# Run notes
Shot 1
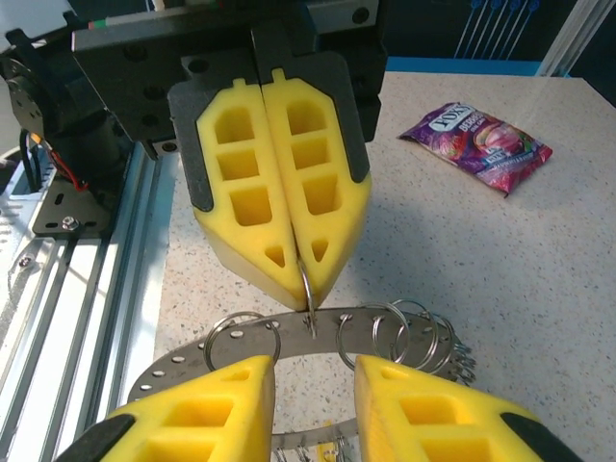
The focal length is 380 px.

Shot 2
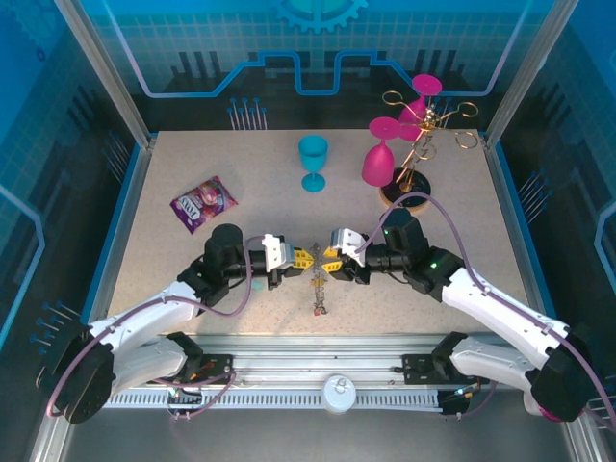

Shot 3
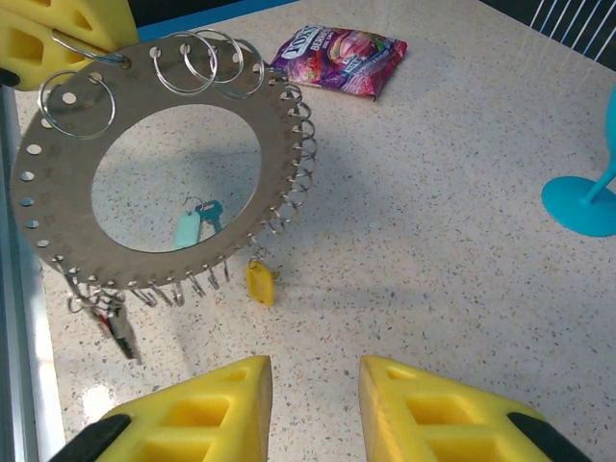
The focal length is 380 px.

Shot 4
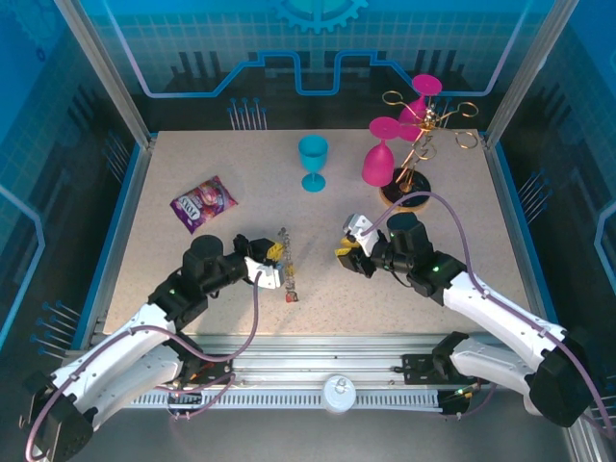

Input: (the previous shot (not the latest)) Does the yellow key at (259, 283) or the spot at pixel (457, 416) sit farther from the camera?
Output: It's the yellow key at (259, 283).
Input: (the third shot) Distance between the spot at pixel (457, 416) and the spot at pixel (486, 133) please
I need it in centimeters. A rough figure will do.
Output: Around 42 cm.
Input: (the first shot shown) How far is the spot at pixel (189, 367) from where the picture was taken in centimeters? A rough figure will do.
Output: I'd estimate 12 cm.
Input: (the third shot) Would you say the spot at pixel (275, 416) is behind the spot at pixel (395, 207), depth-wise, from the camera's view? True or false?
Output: False
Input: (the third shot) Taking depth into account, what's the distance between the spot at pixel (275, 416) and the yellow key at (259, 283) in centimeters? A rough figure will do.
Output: roughly 9 cm
